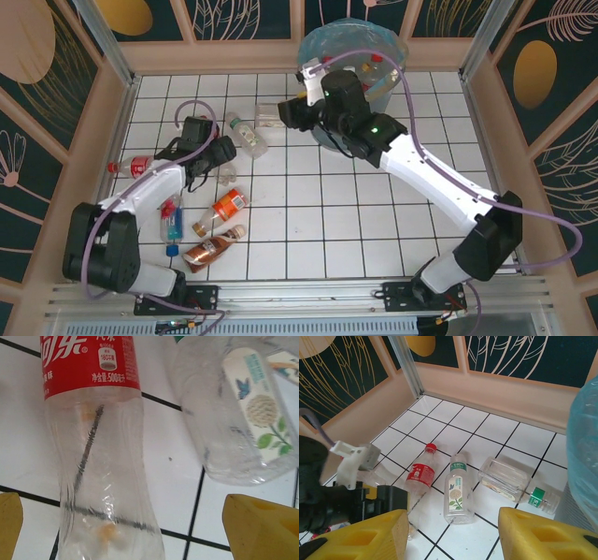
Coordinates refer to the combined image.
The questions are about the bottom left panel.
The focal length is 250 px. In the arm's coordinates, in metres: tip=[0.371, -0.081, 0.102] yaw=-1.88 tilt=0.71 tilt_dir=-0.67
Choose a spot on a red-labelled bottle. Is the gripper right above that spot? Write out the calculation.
Red-labelled bottle: pixel (90, 359)
Where the gripper would land: (85, 485)
Offset right in the picture: about -0.010 m (as if seen from straight overhead; perspective puts the point's pixel right of the landing spot)
Offset up in the picture: about 0.071 m
Picture right, in the arm's axes = (cos(yaw), sin(yaw)) = (cos(-1.88), sin(-1.88)) = (-0.304, -0.953)
Picture up, in the arm's axes = (-sin(yaw), cos(yaw)) = (0.953, -0.304)
Move = offset right * picture right + offset up * picture up = -0.010 * (-0.304, -0.953) + 0.071 * (0.953, -0.304) = (0.071, -0.012) m
Goal = tip + move = (0.371, -0.081) + (0.071, -0.012) = (0.442, -0.093) m
Distance to move = sqrt(0.071^2 + (-0.012)^2) = 0.072 m
Lined up (within 0.02 m)? 0.072 >= 0.02, so no
